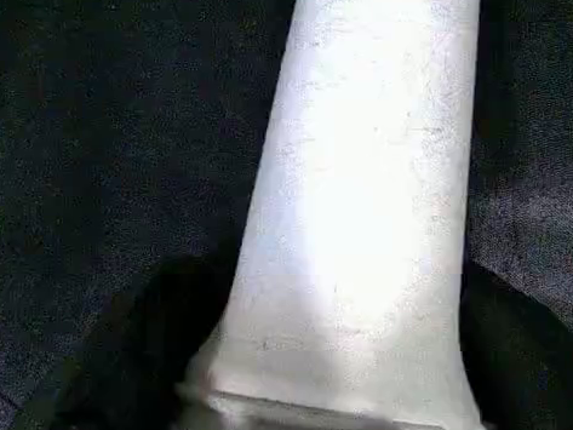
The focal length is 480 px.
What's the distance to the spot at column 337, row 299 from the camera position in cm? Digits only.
7.2
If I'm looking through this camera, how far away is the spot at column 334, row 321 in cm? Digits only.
7.1
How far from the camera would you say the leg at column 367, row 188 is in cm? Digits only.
8.0
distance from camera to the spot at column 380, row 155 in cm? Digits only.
8.2
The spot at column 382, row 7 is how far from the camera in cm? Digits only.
9.3
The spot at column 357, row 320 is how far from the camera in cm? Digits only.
7.1
